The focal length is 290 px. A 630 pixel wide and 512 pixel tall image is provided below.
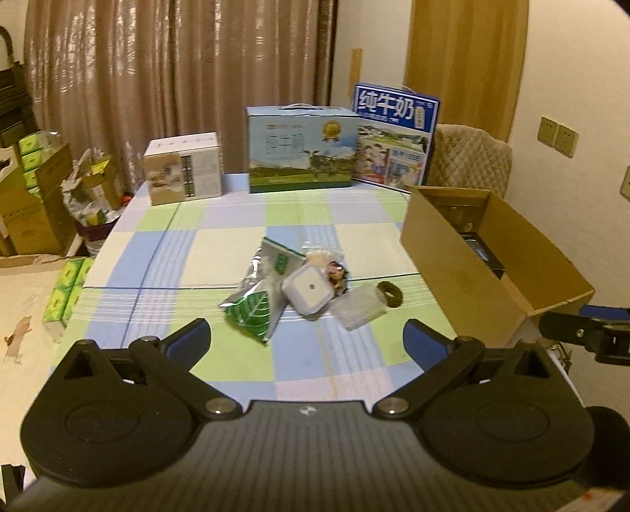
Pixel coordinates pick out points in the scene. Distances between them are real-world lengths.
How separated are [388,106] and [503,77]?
54.0cm

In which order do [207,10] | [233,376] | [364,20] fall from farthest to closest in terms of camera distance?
[207,10] > [364,20] > [233,376]

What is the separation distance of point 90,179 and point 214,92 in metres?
0.789

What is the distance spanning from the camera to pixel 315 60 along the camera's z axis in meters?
1.301

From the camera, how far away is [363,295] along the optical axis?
0.471 m

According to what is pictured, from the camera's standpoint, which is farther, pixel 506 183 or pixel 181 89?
pixel 181 89

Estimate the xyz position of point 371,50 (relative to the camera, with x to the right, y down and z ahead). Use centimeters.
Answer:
(23.3, -73.1, 87.9)

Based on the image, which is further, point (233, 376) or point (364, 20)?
point (364, 20)

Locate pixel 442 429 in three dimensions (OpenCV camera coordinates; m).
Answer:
(0.028, 0.038, 0.049)

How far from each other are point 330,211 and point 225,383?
1.520ft

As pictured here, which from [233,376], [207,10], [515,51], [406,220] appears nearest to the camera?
[233,376]

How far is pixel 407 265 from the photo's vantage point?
540 millimetres

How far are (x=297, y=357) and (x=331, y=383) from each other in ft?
0.193

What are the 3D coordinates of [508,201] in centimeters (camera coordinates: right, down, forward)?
(78.5, -18.9, 94.2)

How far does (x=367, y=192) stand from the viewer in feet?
2.544

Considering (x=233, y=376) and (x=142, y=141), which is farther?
(x=142, y=141)

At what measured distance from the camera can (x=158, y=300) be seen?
427 millimetres

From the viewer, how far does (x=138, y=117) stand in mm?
1311

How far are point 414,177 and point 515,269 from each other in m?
0.377

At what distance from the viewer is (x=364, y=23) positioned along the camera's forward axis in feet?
2.902

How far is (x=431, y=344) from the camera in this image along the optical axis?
4.14 inches

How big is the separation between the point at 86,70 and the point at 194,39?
0.649m

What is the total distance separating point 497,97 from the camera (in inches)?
30.54
